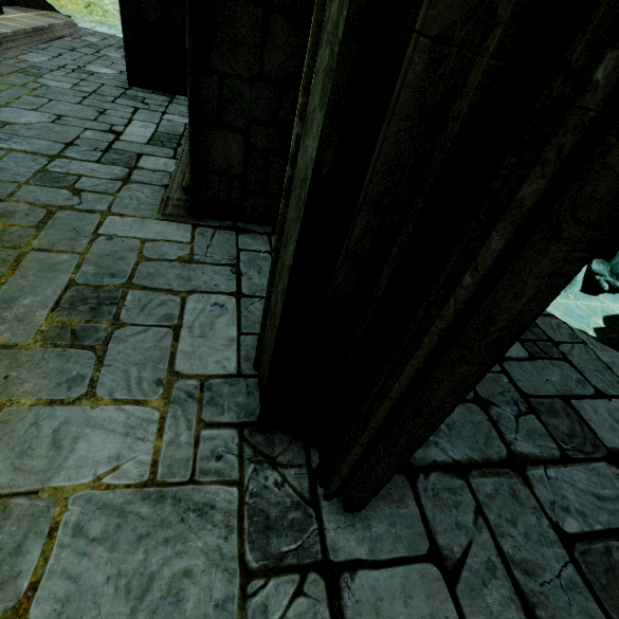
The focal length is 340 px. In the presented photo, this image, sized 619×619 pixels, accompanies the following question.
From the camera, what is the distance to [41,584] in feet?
4.74

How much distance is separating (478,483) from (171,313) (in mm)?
2638

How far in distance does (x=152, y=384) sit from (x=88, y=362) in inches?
19.1

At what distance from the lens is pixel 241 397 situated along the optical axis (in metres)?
2.39

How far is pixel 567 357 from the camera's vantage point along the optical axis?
3620 millimetres

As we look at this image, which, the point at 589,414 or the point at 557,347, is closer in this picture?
the point at 589,414

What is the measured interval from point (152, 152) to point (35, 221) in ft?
8.12

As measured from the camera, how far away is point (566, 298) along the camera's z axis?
33.1 ft

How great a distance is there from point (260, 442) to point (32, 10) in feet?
53.5

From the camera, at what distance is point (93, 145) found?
5.00 meters

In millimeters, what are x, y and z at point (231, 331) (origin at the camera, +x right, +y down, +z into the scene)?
(-664, 189, 2821)

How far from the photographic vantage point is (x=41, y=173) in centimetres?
411

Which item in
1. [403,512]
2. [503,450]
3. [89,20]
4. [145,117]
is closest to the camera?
[403,512]

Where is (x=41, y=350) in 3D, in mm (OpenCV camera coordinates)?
(-1859, 288, 2301)

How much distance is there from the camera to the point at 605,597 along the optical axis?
6.35 feet

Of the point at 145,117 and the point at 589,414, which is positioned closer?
the point at 589,414

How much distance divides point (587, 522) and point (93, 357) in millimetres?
3547

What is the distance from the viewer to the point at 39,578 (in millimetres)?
1460

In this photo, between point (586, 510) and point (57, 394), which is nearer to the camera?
point (57, 394)

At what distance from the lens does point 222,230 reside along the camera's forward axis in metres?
4.01

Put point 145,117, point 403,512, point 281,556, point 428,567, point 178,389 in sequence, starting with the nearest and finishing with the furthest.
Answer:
point 281,556, point 428,567, point 403,512, point 178,389, point 145,117

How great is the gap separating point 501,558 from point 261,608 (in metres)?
1.41

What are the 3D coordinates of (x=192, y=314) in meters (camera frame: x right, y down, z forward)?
(-1.01, 0.05, 2.87)
